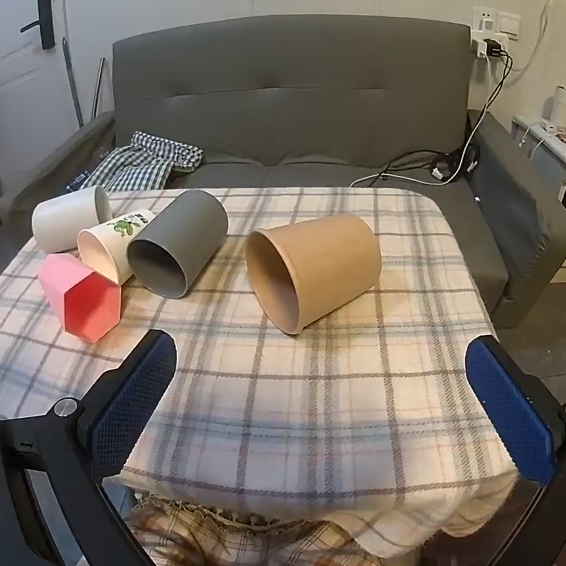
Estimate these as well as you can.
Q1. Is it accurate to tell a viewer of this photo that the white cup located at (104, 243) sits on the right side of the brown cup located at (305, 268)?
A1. no

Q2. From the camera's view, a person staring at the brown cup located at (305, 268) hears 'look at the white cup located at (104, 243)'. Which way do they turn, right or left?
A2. left

